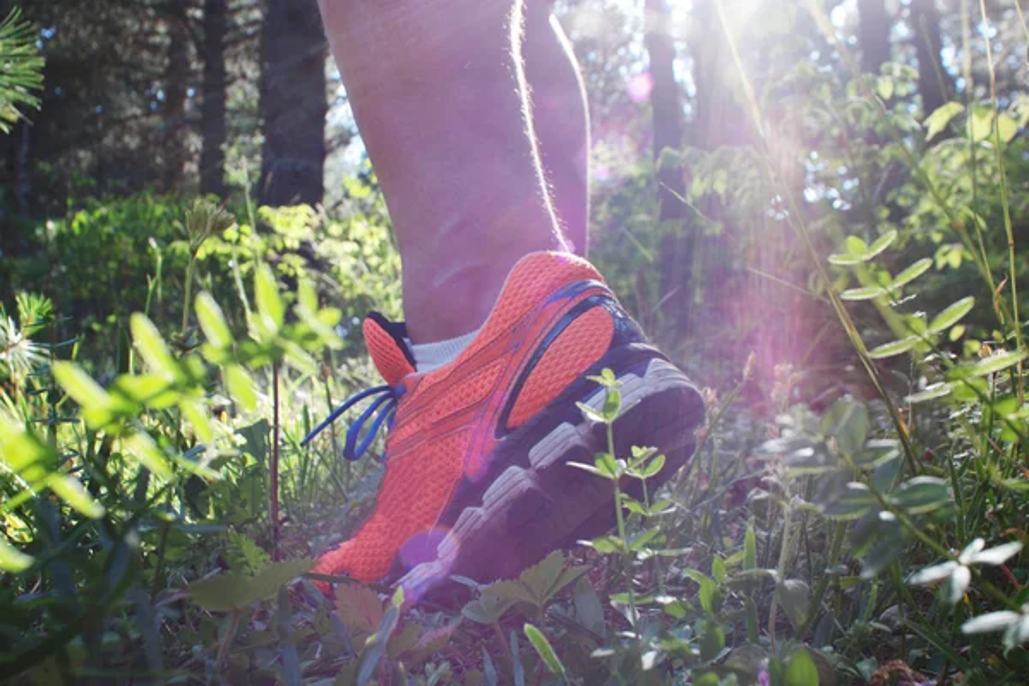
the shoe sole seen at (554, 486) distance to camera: 620 mm
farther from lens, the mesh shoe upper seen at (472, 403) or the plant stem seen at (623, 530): the mesh shoe upper
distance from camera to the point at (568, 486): 621 mm
